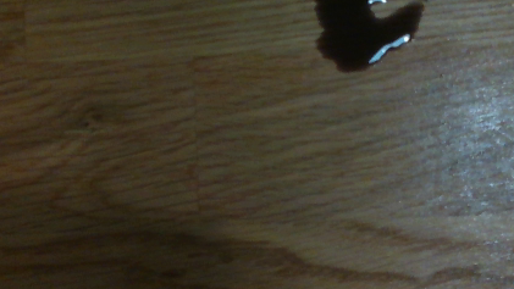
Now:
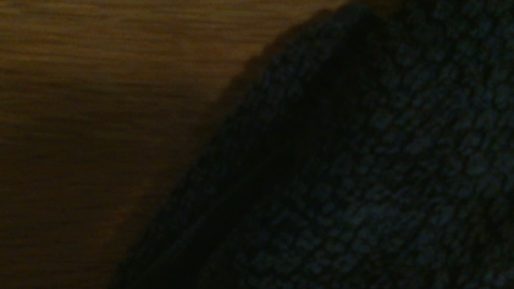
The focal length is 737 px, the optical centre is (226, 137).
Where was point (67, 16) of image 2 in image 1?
out of view
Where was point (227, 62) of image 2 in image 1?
out of view
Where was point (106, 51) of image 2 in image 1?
out of view
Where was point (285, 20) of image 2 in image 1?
out of view
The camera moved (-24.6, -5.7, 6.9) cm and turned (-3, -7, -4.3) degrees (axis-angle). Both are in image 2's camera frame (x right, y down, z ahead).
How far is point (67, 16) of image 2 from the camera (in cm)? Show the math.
In image 1: out of view, so can't triangulate
Estimated depth ≈ 17.8 cm
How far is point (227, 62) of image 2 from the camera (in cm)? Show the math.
In image 1: out of view, so can't triangulate
Estimated depth ≈ 17.3 cm
